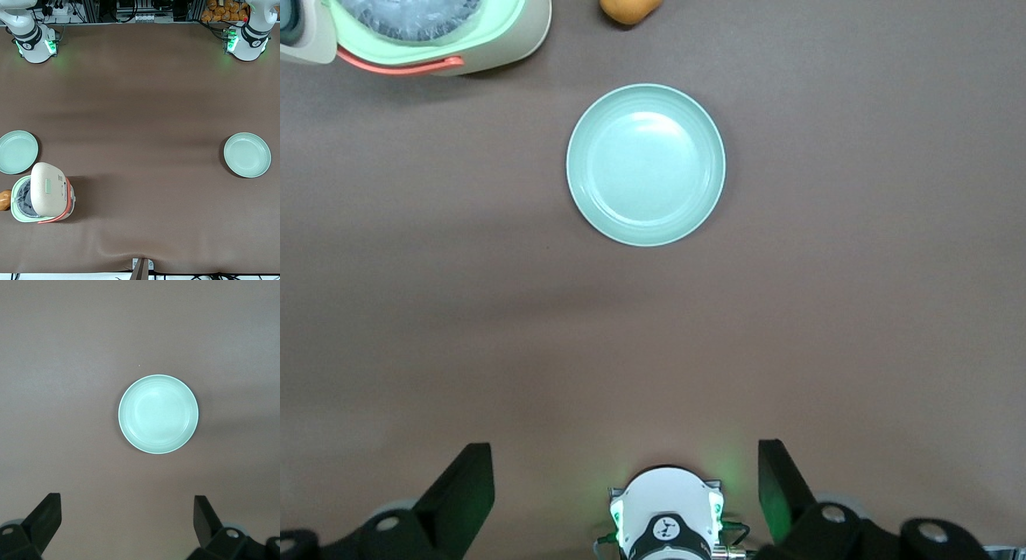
[request] how much do i slide the jaws over and up or down so they're lined up on the rice cooker seen at x=420, y=34
[cm] Leave out the unit. Positive means right and up.
[reply] [-19.3, +23.2]
